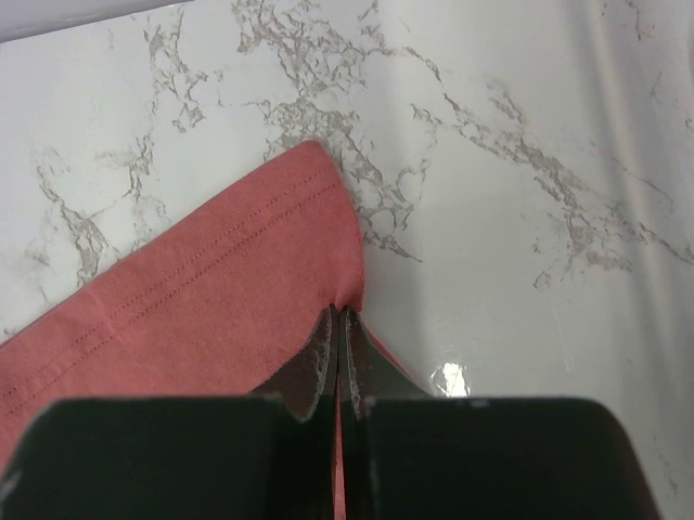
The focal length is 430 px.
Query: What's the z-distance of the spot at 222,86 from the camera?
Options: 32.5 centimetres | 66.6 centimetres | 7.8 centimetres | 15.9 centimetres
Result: 15.9 centimetres
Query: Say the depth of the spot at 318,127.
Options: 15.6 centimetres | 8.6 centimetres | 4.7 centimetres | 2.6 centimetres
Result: 15.6 centimetres
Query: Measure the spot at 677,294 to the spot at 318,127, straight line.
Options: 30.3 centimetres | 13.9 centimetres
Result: 13.9 centimetres
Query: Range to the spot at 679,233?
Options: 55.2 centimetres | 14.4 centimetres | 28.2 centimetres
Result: 14.4 centimetres
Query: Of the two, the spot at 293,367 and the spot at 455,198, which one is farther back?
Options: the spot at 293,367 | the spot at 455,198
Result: the spot at 455,198
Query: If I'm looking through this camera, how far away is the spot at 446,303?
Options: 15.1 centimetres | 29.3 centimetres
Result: 15.1 centimetres
